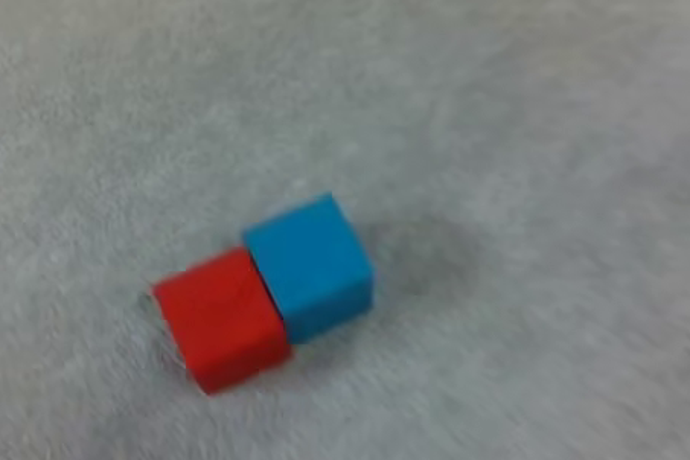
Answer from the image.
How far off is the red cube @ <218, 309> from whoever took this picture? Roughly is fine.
About 35 centimetres
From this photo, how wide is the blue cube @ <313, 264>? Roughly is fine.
About 4 centimetres
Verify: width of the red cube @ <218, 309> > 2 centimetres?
Yes
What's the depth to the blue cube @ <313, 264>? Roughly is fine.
About 35 centimetres
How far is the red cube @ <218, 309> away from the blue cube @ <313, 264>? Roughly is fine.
About 4 centimetres
